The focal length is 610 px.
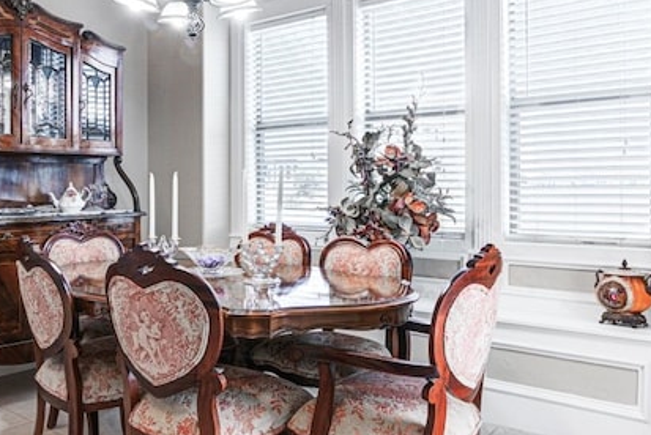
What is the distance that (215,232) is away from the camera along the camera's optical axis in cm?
476

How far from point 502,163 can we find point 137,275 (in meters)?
2.37

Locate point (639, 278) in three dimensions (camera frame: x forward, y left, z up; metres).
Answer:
(2.94, -1.47, -0.28)

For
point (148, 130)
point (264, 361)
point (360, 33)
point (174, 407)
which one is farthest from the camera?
point (148, 130)

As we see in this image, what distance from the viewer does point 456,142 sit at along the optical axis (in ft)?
12.3

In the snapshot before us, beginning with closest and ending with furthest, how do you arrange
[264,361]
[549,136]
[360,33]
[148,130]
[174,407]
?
[174,407], [264,361], [549,136], [360,33], [148,130]

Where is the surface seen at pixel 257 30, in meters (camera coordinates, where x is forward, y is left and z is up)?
(4.68, 0.53, 1.46)

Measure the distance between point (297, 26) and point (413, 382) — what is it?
305cm

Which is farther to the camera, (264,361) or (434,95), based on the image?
(434,95)

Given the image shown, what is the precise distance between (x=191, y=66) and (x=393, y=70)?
1642mm

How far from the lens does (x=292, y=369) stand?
274 centimetres

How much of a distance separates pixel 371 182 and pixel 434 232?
462 mm

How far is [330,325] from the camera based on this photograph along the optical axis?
2.04 m

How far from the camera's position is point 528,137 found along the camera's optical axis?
11.4ft

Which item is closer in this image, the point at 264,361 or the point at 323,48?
the point at 264,361

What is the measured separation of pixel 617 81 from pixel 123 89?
11.0 feet

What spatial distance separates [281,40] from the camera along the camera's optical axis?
4548 millimetres

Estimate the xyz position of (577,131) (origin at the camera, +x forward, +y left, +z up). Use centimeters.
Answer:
(331, -135, 46)

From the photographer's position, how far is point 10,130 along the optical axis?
355 cm

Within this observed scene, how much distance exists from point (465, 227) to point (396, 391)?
1.82 meters

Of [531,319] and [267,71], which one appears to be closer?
[531,319]

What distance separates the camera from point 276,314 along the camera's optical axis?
6.35 feet

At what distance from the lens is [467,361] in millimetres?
1948
